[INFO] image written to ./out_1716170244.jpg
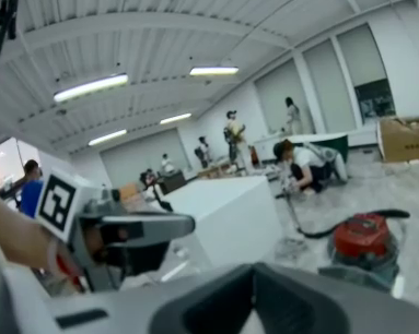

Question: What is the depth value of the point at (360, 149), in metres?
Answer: 2.62 m from the camera.

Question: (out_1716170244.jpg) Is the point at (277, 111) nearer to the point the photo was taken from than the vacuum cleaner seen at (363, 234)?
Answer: No.

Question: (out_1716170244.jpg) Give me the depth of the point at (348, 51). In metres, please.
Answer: Depth: 2.33 m.

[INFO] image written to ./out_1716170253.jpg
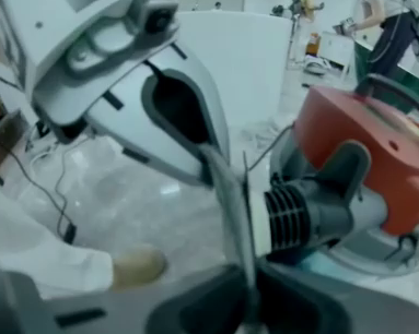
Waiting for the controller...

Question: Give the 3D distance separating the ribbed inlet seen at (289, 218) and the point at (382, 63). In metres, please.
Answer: Roughly 1.70 m in a straight line.

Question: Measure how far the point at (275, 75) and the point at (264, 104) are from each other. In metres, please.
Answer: About 0.17 m, straight-line.

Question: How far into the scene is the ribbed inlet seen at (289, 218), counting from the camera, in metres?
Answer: The depth is 0.10 m.

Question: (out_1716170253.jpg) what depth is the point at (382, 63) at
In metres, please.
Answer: About 0.76 m.

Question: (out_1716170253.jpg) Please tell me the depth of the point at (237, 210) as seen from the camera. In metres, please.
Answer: It's roughly 0.10 m from the lens.

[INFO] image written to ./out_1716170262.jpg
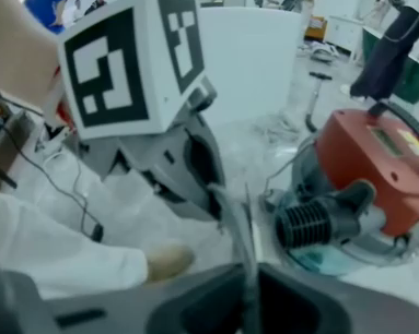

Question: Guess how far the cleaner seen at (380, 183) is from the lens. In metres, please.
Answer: Somewhere near 0.11 m.

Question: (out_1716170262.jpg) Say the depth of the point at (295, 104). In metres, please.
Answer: Maybe 1.02 m.

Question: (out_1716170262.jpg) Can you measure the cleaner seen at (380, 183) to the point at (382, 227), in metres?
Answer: Straight line: 0.07 m.

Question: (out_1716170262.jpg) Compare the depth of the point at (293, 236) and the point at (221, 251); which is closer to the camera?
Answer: The point at (293, 236) is in front.

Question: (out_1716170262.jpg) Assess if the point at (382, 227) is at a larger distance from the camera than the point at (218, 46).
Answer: No.

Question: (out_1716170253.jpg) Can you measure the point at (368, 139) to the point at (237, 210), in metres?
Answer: ~0.11 m

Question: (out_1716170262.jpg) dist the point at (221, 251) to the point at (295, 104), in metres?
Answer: It's about 1.06 m.

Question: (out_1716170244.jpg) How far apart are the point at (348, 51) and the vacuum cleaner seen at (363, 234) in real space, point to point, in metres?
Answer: Close to 4.04 m.

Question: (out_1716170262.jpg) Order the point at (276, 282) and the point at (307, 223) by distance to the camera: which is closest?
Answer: The nearer one is the point at (276, 282).

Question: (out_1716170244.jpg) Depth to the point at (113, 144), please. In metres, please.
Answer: Looks like 6.29 m.

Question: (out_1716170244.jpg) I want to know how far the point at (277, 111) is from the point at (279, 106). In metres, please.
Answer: Roughly 0.18 m in a straight line.

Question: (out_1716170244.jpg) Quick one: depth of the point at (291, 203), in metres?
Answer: Somewhere near 1.76 m.

